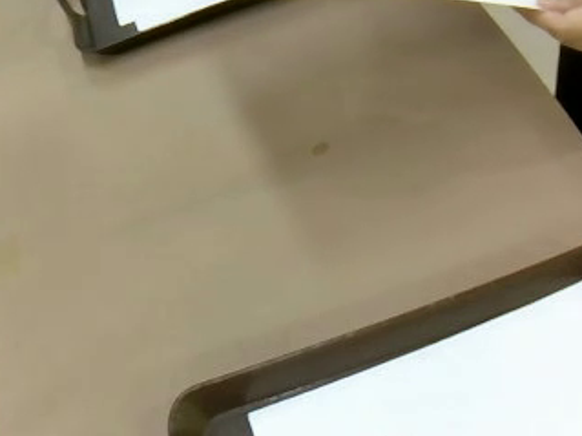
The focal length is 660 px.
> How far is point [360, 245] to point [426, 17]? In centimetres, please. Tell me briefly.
Roughly 30.0 cm.
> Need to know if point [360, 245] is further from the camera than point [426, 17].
No.
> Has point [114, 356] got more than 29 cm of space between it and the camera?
Yes.
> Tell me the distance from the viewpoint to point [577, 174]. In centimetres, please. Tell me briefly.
That's 57.3 cm.
